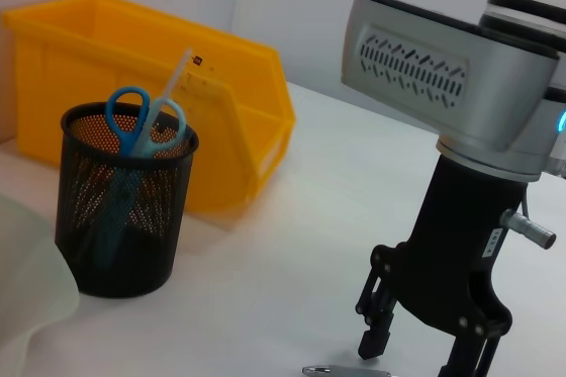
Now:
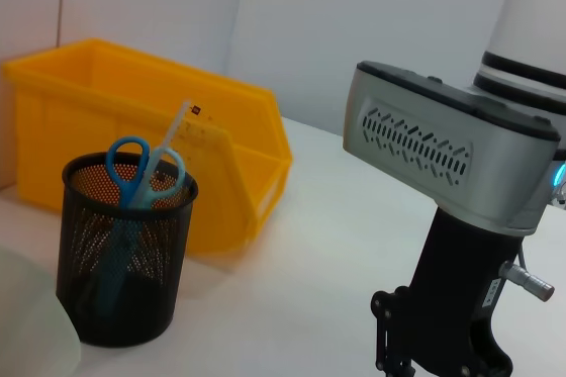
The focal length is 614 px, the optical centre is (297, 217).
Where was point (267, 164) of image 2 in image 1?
[269, 124]
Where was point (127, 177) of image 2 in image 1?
[127, 128]
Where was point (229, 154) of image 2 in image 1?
[231, 108]
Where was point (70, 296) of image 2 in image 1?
[69, 245]
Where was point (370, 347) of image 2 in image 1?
hidden
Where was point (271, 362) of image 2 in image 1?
[269, 317]
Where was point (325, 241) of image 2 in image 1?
[327, 203]
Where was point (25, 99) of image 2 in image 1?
[25, 49]
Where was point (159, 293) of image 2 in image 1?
[158, 245]
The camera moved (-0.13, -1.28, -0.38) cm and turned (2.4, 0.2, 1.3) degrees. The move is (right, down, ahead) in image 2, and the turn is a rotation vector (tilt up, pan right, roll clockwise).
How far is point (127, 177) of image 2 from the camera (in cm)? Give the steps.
Match in image 1: (127, 128)
Lens distortion: small
Corrected for the turn = (127, 128) rotated by (-2.4, -0.2, -1.3) degrees = (124, 158)
Shift in y = 158 - 177 = -19 px
Pixels from centre = 158 - 217 = -59 px
Depth = (focal length · move down - pixels from centre · move ahead) / shift = (614 · (-1.28) - (-59) · (-0.38)) / (-19) = (-785.92 - 22.42) / (-19) = -808.34 / (-19) = 42.5 cm
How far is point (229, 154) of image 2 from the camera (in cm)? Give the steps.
Match in image 1: (231, 108)
Lens distortion: small
Corrected for the turn = (231, 108) rotated by (-2.4, -0.2, -1.3) degrees = (227, 136)
Shift in y = 136 - 154 = -18 px
Pixels from centre = 136 - 217 = -81 px
Depth = (focal length · move down - pixels from centre · move ahead) / shift = (614 · (-1.28) - (-81) · (-0.38)) / (-18) = (-785.92 - 30.78) / (-18) = -816.7 / (-18) = 45.4 cm
